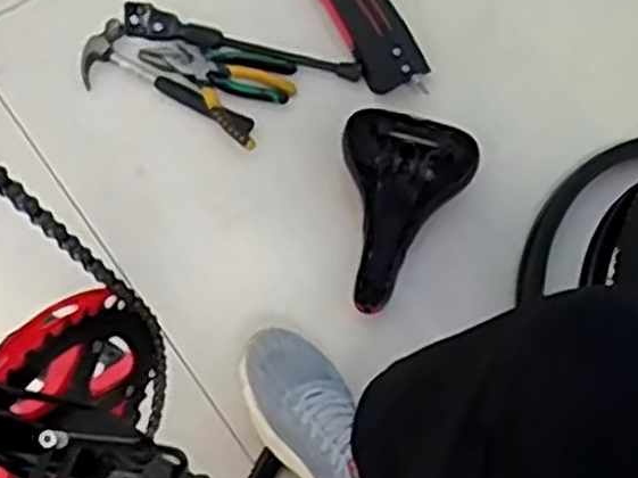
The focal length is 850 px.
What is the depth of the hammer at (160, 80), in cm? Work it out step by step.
Opposite edges: (98, 33), (252, 149)
Physical size across the line of sight ≈ 23.1 cm
Apparent size = √((252 - 98)² + (149 - 33)²) = 193 px
Distance = focal length · physical size / apparent size = 850 · 23.1 / 193 = 101.7 cm
